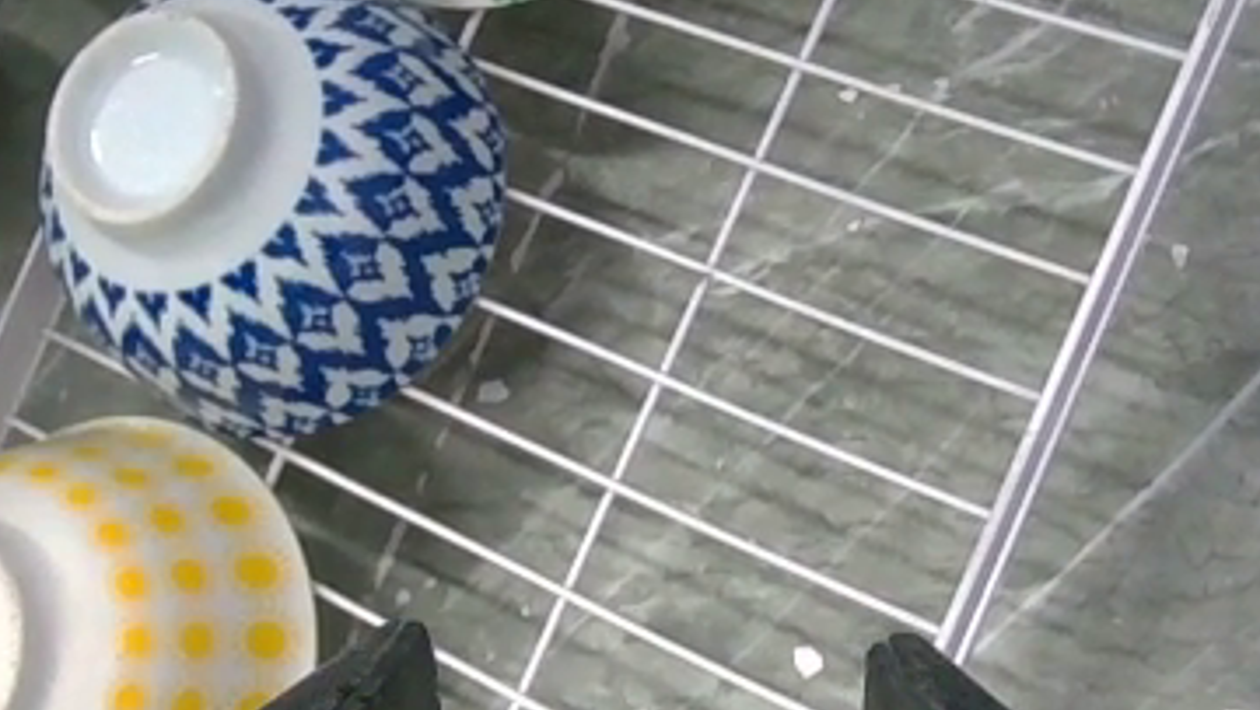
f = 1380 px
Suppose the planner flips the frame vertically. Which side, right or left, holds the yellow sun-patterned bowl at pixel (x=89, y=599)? Left.
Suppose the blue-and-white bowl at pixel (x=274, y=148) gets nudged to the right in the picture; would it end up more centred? Yes.
